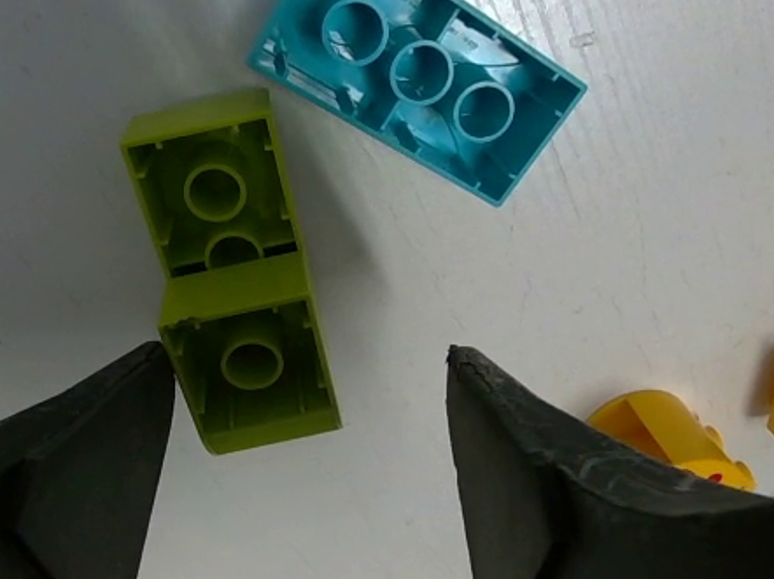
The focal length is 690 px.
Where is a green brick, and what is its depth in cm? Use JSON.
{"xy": [237, 327], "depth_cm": 15.1}
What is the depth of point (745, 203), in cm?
18.7
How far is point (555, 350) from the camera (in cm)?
20.5
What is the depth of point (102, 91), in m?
0.155
